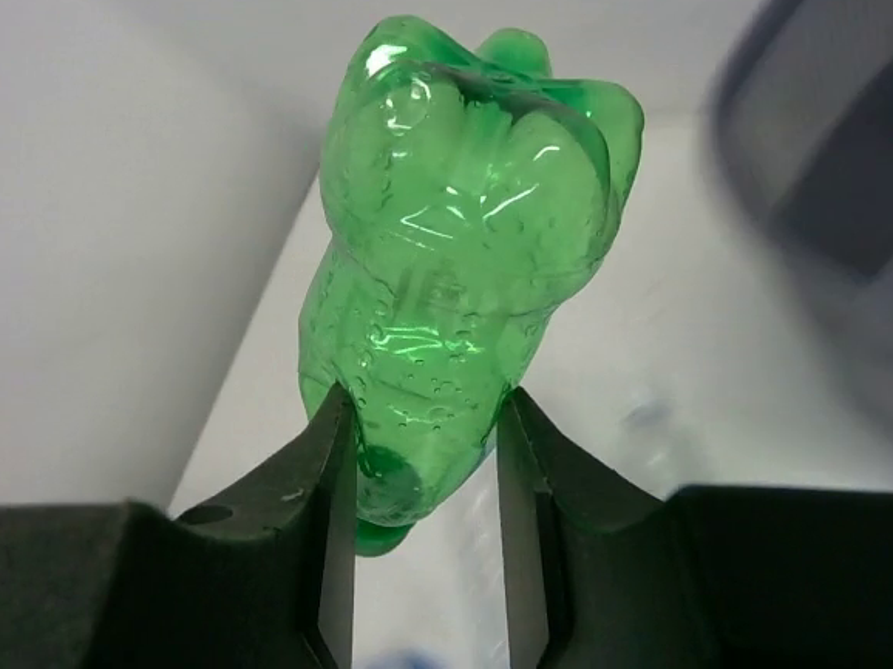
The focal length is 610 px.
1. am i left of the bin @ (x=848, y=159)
yes
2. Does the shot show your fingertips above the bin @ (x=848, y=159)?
No.
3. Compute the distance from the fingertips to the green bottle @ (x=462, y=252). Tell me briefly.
Estimated at 53 mm.
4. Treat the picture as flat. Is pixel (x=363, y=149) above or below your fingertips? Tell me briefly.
In the picture, pixel (x=363, y=149) is above the fingertips.
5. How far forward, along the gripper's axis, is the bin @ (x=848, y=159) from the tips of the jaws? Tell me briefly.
Approximately 186 mm.
